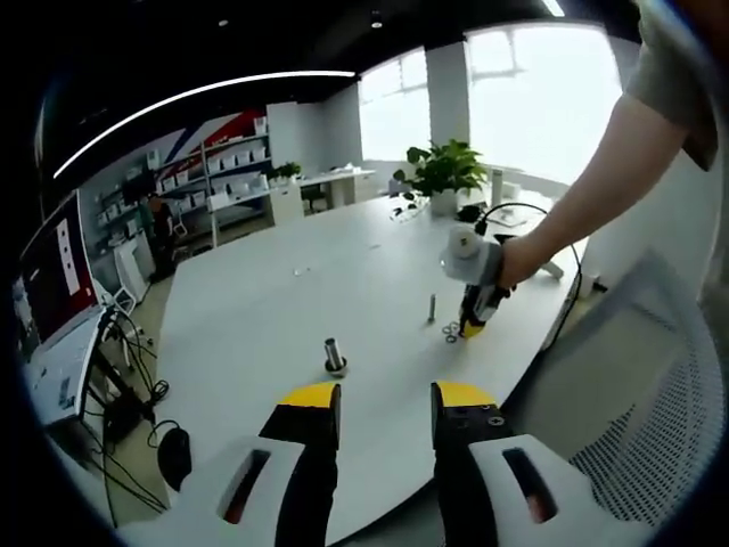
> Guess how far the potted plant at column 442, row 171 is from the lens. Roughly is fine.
94cm
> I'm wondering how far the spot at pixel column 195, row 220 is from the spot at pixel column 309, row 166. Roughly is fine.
291cm
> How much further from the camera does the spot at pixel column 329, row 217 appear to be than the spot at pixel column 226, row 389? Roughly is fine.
84cm
